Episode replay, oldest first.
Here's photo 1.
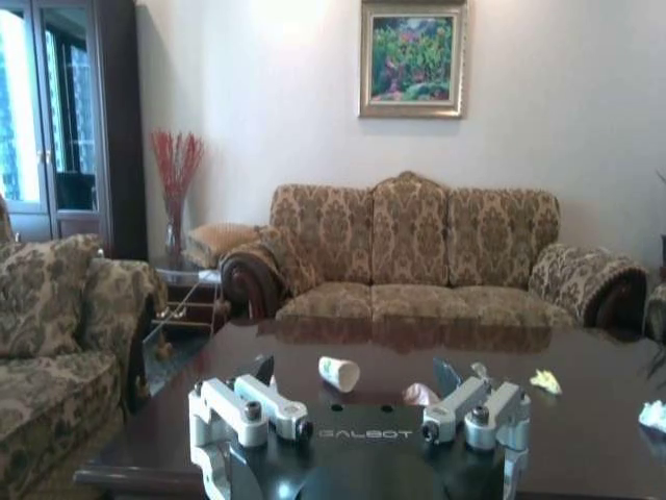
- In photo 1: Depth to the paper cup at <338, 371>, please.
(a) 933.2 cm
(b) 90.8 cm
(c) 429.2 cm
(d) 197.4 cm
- b
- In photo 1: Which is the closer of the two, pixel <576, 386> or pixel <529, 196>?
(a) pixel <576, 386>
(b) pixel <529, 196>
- a
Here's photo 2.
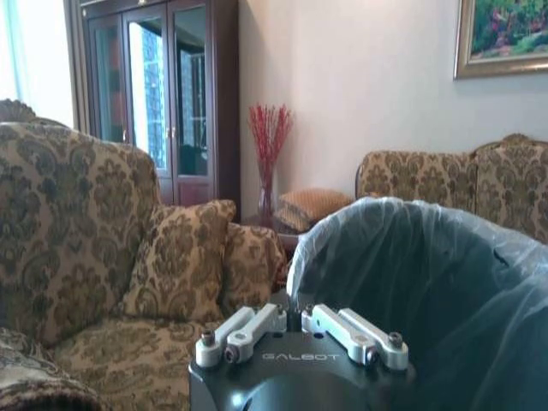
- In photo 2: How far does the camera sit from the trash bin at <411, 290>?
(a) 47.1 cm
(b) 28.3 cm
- b
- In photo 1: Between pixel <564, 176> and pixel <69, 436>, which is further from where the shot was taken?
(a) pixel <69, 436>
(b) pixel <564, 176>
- b
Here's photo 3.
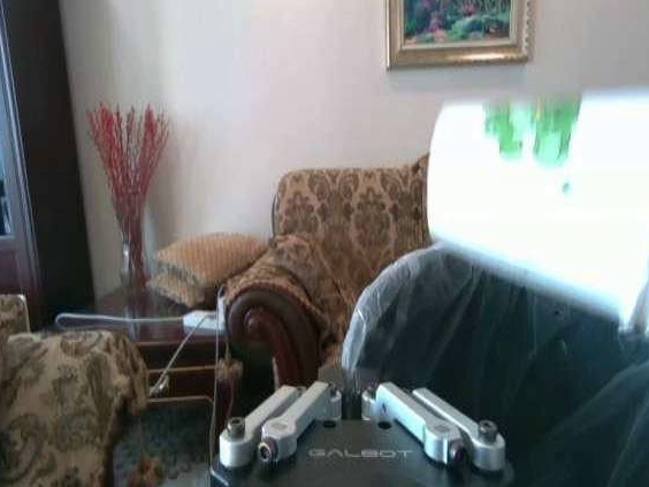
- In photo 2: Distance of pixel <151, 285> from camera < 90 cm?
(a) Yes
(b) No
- b
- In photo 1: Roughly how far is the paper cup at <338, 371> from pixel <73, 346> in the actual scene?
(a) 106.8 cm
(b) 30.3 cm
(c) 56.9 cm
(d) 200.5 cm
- a
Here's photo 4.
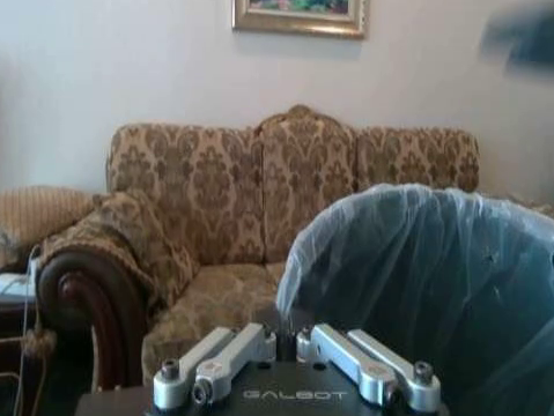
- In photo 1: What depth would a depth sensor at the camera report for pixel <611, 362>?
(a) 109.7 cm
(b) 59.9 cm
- a
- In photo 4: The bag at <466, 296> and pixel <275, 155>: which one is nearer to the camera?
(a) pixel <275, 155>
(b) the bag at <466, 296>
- b
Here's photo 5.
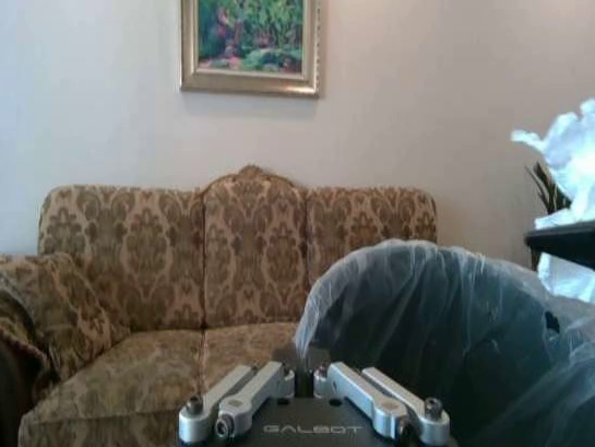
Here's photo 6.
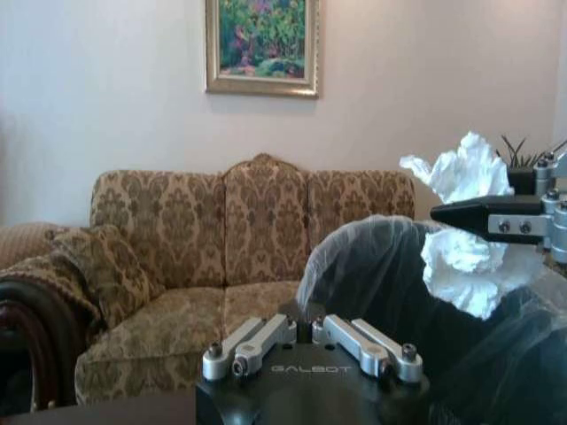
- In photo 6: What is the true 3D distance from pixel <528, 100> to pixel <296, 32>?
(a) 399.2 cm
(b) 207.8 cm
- b
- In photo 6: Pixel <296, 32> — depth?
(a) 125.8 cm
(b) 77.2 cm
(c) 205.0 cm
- c
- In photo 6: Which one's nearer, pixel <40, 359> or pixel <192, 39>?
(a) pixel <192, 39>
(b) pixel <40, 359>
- b
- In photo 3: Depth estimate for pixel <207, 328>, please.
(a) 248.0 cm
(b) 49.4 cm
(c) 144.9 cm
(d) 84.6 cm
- c
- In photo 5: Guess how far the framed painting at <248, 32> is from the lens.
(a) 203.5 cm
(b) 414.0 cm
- a
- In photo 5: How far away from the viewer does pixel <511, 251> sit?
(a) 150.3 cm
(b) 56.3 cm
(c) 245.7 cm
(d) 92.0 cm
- c
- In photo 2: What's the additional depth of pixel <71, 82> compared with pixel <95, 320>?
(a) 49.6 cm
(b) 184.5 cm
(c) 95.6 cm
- b
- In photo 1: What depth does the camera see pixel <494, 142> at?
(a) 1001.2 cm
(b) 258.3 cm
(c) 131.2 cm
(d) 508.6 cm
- b
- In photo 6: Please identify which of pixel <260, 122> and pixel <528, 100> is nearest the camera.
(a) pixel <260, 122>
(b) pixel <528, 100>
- a
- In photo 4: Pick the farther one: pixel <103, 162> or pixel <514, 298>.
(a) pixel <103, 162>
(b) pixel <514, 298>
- a
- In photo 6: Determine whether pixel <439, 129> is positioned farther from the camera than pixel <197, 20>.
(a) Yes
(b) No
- a
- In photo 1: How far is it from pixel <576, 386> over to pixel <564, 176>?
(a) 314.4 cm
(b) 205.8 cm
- b
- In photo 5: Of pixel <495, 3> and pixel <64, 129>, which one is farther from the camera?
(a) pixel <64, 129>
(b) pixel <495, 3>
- b
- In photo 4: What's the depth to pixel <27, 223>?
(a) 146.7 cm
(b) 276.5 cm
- a
